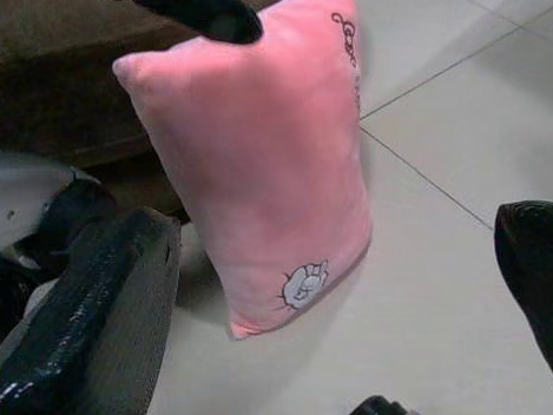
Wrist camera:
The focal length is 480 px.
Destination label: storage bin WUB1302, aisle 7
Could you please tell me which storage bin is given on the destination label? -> The storage bin on the label is WUB1302.
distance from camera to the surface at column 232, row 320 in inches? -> 23.6
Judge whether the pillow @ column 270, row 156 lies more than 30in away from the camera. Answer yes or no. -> no
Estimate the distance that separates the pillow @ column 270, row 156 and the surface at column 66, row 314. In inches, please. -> 15.4
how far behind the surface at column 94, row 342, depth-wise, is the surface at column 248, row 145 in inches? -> 14.6
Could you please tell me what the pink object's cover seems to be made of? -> Soft, plush fabric
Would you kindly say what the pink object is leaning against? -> A dark brown piece of furniture
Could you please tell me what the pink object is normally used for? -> Resting one's head or cushioning
